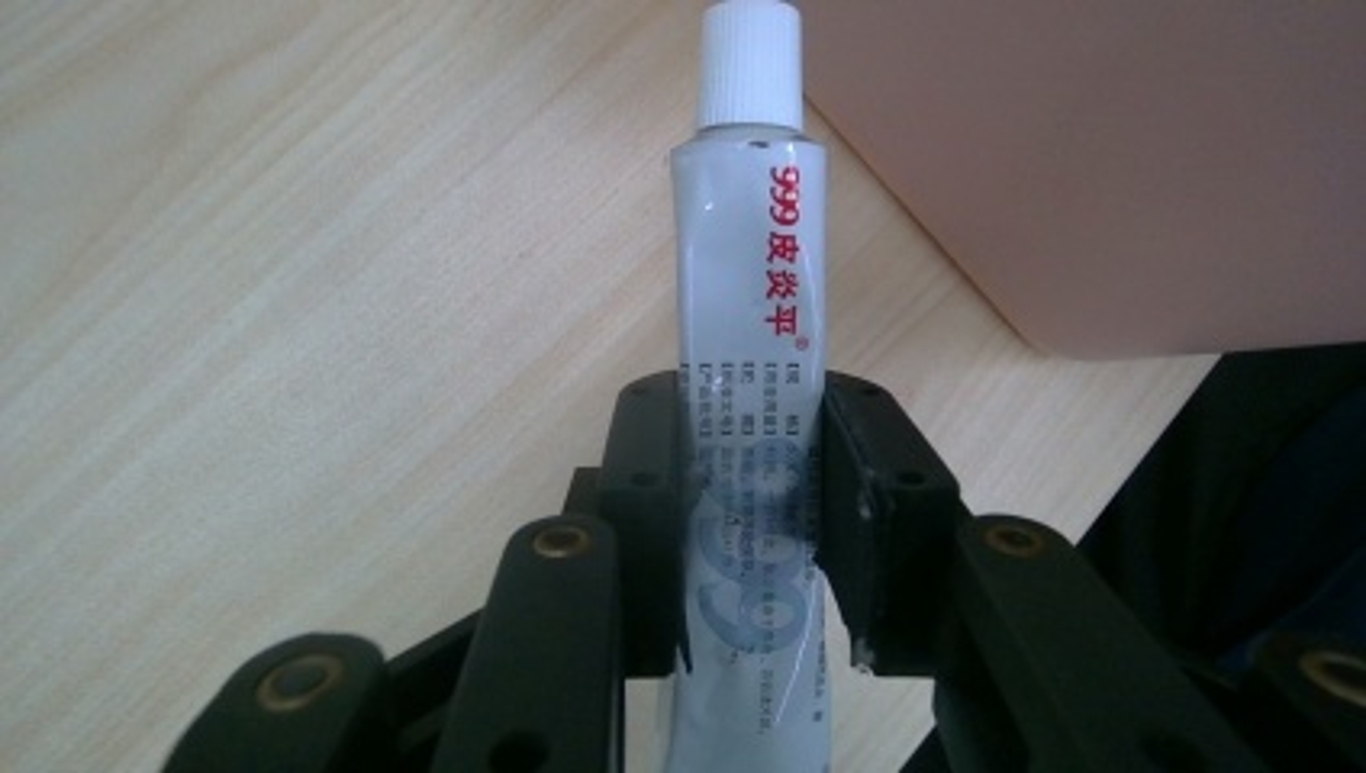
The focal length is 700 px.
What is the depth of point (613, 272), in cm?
17.9
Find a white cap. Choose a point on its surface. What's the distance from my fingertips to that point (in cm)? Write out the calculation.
Where the fingertips would meet: at (743, 433), depth ≈ 11.4 cm
White cap: at (771, 82), depth ≈ 9.6 cm
Ahead = object depth - fingertip depth = 9.6 - 11.4 = -1.8 cm
Right of the fingertips ≈ 0.3 cm
Down from the fingertips ≈ -4.9 cm
Total distance = √(ahead² + right² + down²) = √((-1.8)² + 0.3² + (-4.9)²) = 5.2 cm
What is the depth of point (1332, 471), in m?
0.289
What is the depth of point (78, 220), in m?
0.151
